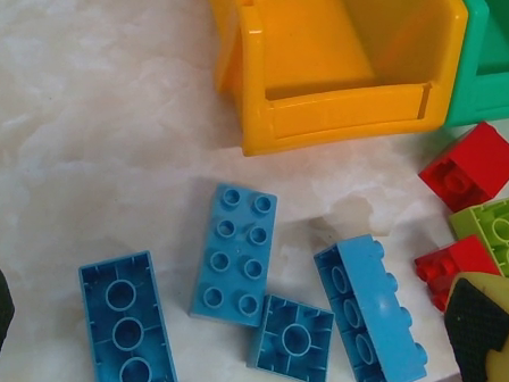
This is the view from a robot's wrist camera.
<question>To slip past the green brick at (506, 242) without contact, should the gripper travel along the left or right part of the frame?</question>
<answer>left</answer>
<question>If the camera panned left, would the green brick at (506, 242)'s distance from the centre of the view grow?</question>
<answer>yes</answer>
